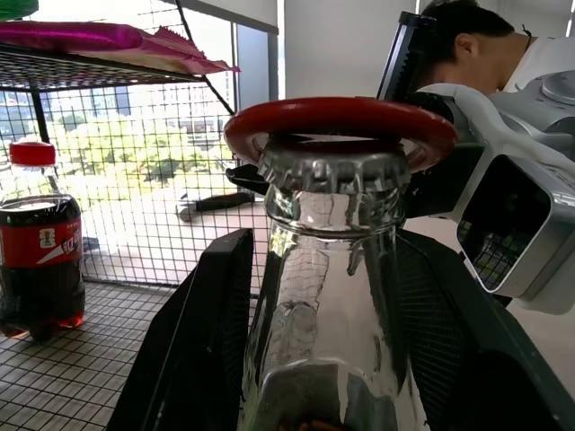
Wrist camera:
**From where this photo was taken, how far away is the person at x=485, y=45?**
Approx. 81.7 centimetres.

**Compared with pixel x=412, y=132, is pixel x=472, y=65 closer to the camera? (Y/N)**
N.

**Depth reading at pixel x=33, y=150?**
Approx. 26.5 centimetres.

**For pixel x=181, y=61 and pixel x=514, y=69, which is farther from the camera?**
Pixel x=514, y=69.

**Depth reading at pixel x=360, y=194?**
Approx. 7.1 centimetres.

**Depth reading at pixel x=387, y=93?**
Approx. 14.6 centimetres.

